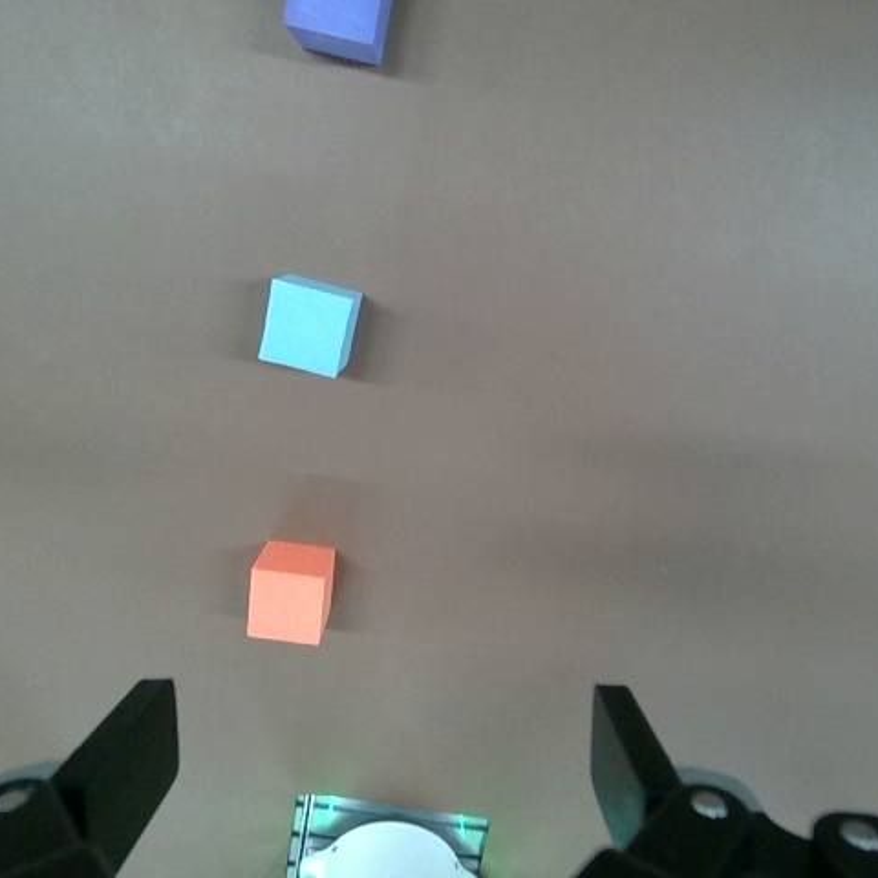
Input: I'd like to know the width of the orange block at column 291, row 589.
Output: Roughly 6.7 centimeters.
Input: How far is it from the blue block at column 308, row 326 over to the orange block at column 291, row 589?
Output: Close to 21.5 centimeters.
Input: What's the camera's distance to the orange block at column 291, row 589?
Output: Somewhere near 57.5 centimeters.
